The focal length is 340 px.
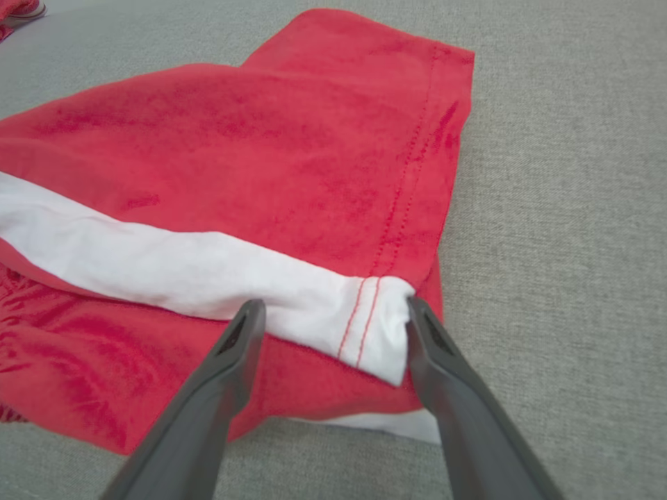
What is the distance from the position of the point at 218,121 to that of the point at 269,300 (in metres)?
0.083

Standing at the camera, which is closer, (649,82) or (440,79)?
(440,79)

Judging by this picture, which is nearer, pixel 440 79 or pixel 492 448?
pixel 492 448

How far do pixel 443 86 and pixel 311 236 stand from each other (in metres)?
0.083

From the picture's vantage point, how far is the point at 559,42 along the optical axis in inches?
7.82

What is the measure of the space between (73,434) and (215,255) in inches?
3.10

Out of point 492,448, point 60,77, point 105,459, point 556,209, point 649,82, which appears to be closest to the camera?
point 492,448

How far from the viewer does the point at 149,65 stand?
253 millimetres

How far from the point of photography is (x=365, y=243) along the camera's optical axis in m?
0.114

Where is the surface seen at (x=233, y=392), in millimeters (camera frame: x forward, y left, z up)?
(76, 23, -33)

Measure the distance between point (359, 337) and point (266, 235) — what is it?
49mm

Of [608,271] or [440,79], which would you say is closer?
[608,271]

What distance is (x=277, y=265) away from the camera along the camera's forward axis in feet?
0.361

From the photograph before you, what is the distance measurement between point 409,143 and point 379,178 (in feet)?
0.061

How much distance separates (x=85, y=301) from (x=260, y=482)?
3.93 inches

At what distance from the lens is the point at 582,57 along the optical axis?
0.188 meters

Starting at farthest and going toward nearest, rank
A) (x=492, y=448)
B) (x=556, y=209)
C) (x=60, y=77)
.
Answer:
(x=60, y=77), (x=556, y=209), (x=492, y=448)

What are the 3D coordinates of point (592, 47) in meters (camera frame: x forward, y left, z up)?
(0.193, -0.142, 0.111)

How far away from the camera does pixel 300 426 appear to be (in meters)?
0.108

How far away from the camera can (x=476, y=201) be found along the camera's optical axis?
14.2cm

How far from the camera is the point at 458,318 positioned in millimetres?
119

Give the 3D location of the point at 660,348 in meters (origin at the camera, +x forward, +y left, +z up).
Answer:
(0.104, -0.104, -0.031)

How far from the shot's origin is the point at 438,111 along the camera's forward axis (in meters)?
0.135
